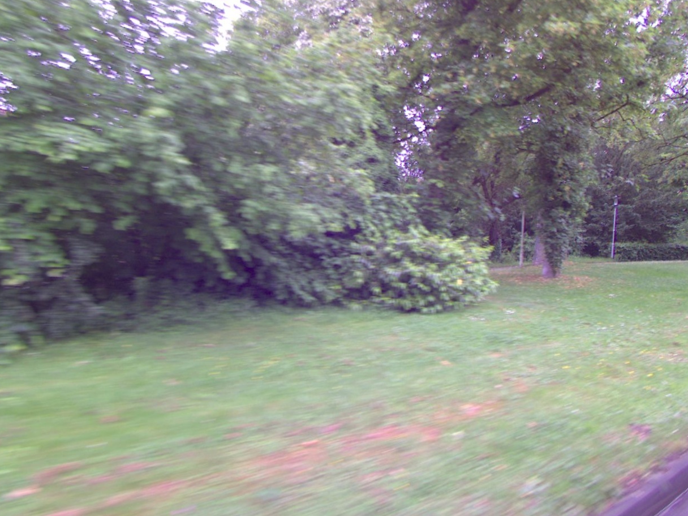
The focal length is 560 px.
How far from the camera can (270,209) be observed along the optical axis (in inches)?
273

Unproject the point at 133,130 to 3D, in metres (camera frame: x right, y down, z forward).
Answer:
(-2.33, -1.35, 6.07)

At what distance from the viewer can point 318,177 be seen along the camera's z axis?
1100 centimetres

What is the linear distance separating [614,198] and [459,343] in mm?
38364

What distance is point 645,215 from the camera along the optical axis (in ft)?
126

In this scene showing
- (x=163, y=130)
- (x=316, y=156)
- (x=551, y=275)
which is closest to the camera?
(x=163, y=130)

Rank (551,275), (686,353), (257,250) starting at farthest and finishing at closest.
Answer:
(551,275), (257,250), (686,353)

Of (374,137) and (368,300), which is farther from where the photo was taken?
(374,137)

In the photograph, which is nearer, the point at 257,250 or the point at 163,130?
the point at 163,130

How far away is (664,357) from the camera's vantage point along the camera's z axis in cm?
717

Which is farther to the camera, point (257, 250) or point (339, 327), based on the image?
point (257, 250)

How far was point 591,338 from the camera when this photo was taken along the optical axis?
26.7 feet

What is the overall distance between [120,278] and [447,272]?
580 cm

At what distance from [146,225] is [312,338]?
378 cm

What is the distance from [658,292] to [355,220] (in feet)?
28.5

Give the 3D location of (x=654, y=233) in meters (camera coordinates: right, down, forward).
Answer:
(21.73, -1.65, 40.76)

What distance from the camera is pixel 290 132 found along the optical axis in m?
8.63

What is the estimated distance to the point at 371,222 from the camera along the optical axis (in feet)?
35.1

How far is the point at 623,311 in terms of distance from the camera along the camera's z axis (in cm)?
1095

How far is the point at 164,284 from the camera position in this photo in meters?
8.74

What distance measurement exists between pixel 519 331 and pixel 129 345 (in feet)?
18.3

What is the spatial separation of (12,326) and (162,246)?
334 cm

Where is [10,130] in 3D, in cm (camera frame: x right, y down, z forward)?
(-350, -129, 570)
